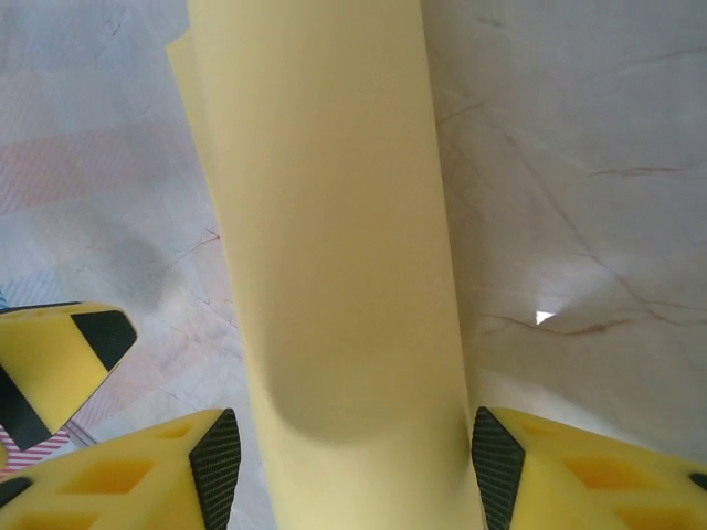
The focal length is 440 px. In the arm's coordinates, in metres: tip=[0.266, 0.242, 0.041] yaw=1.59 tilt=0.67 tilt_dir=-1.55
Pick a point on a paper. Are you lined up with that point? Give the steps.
Paper: pixel (343, 275)
Where the gripper would land if it went straight down: (355, 430)
Gap right in the image ~ -0.005 m
Gap up in the image ~ 0.034 m
Image right, in the arm's axes = (cos(yaw), sin(yaw)) = (cos(1.59), sin(1.59)) = (-0.019, 1.000)
Image up, in the arm's axes = (-sin(yaw), cos(yaw)) = (-1.000, -0.019)
Move = gap right * image right + gap up * image up = -0.005 * (-0.019, 1.000) + 0.034 * (-1.000, -0.019) = (-0.034, -0.006) m
Goal = tip + move = (0.266, 0.242) + (-0.034, -0.006) = (0.232, 0.236) m
Length of the move = sqrt((-0.034)**2 + (-0.006)**2) = 0.035 m
Lined up (within 0.02 m)? 0.035 >= 0.02, so no
